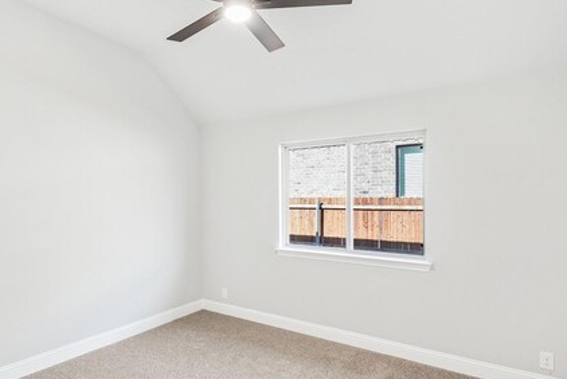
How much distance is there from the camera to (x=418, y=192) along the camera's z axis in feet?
11.4

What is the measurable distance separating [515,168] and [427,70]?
39.0 inches

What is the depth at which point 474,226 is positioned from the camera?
3.08 meters

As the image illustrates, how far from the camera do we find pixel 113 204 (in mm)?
3469

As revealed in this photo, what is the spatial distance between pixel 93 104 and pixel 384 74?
2.60 metres

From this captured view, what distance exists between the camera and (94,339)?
10.6 feet

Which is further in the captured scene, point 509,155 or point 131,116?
point 131,116

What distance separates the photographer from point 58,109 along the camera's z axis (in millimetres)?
3031

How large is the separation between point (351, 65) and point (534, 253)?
6.55 feet

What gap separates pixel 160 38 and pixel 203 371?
9.68ft

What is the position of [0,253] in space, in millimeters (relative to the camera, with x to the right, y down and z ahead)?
(-2145, 484, 2599)

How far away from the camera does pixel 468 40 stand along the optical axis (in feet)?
9.30

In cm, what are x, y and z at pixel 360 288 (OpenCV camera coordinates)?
(71, 94, 355)

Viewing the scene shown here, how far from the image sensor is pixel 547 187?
9.30 feet

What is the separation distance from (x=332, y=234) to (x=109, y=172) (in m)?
2.33

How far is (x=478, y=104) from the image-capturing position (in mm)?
3097

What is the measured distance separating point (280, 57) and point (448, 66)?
4.42ft

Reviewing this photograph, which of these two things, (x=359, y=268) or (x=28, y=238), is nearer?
(x=28, y=238)

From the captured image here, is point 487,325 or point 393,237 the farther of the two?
point 393,237

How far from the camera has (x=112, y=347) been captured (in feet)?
10.8

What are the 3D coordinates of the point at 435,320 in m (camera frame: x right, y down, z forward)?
(1.26, 1.11, 3.21)
